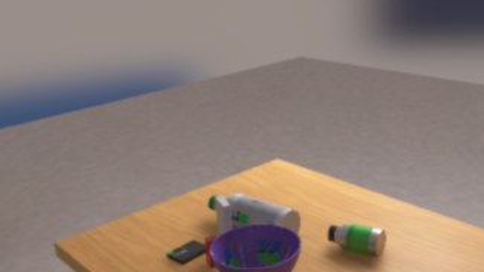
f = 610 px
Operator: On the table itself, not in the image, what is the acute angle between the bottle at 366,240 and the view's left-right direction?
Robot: About 33°.
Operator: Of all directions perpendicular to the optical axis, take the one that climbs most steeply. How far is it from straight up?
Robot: About 18°.
